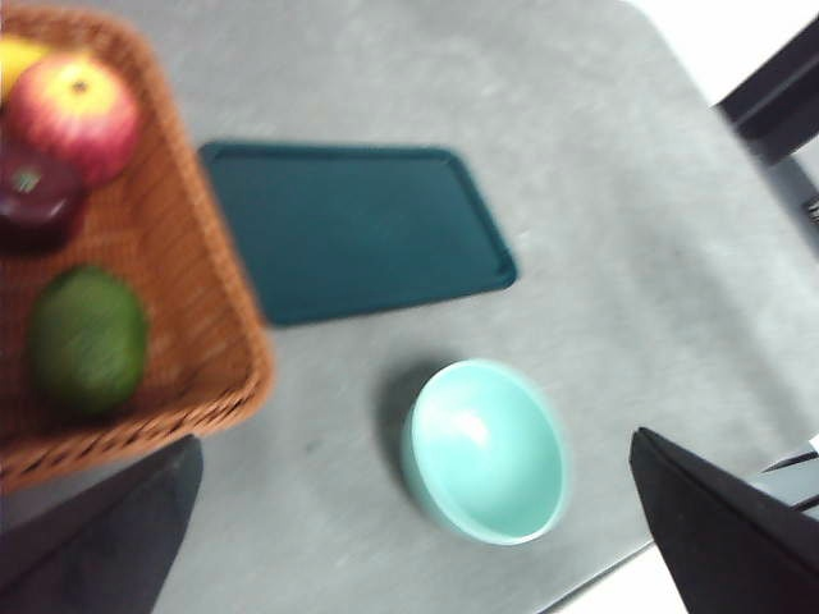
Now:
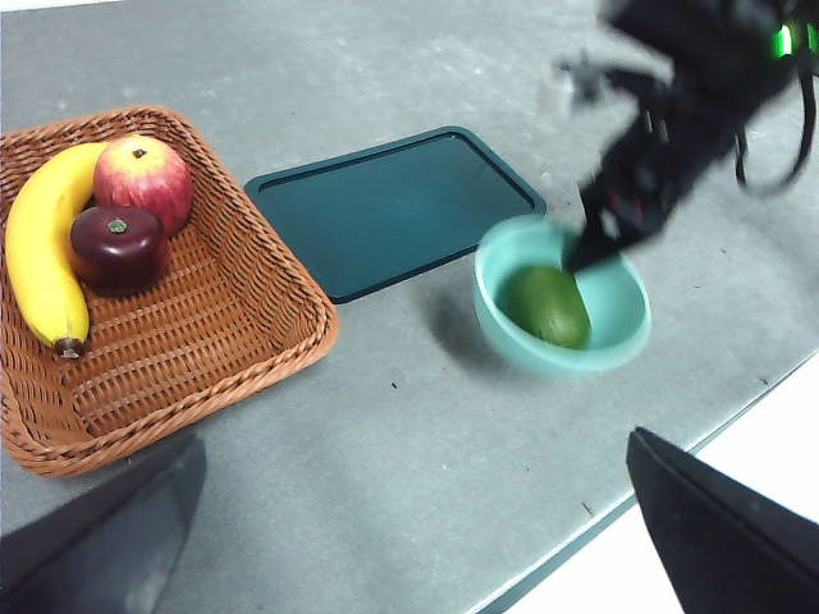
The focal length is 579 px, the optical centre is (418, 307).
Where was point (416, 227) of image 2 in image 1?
[380, 258]
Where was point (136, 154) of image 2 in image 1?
[75, 88]
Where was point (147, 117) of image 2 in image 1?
[101, 35]
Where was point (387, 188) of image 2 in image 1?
[360, 201]
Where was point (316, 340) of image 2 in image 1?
[241, 401]
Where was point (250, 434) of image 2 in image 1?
hidden
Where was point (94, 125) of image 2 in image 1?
[26, 23]
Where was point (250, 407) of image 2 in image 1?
hidden
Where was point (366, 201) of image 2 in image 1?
[334, 210]
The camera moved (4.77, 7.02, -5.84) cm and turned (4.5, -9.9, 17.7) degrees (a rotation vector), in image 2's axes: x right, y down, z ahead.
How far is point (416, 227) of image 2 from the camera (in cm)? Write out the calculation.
Match in image 1: (380, 258)
Lens distortion: small
Corrected for the turn = (380, 258) rotated by (-4.5, 9.9, -17.7) degrees = (473, 301)
Parallax in y = 301 − 227 = 74 px
Pixels from centre = 301 − 307 = -6 px
Depth = (focal length × move down − pixels from centre × move ahead) / parallax = (579 × 7.02 − (-6) × (-5.84)) / 74 = (4064.58 − 35.04) / 74 = 4029.54 / 74 = 54.5 cm
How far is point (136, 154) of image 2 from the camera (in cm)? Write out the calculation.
Match in image 1: (75, 88)
Lens distortion: small
Corrected for the turn = (75, 88) rotated by (-4.5, 9.9, -17.7) degrees = (165, 242)
Parallax in y = 242 − 154 = 88 px
Pixels from centre = 242 − 307 = -65 px
Depth = (focal length × move down − pixels from centre × move ahead) / parallax = (579 × 7.02 − (-65) × (-5.84)) / 88 = (4064.58 − 379.6) / 88 = 3684.98 / 88 = 41.9 cm
